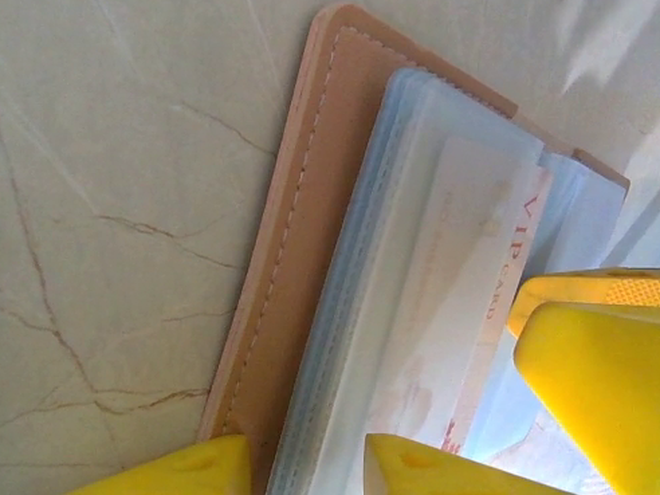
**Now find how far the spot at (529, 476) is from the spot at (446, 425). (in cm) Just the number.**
15.2

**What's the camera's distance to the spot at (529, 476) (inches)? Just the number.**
9.8

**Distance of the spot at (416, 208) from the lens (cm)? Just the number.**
8.8

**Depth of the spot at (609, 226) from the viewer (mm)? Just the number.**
176

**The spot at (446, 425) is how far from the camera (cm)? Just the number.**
12.8

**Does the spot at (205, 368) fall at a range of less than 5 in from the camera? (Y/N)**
Y.

